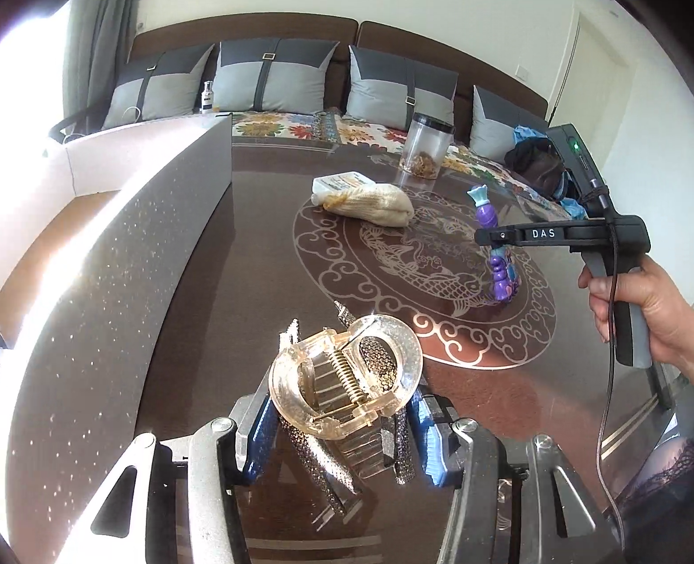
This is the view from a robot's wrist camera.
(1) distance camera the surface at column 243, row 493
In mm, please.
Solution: 109 mm
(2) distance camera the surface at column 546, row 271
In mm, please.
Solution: 354 mm
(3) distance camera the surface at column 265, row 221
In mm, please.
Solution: 285 mm
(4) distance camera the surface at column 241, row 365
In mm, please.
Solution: 166 mm
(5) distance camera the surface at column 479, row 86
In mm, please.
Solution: 1111 mm
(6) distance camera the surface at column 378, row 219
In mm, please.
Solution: 305 mm
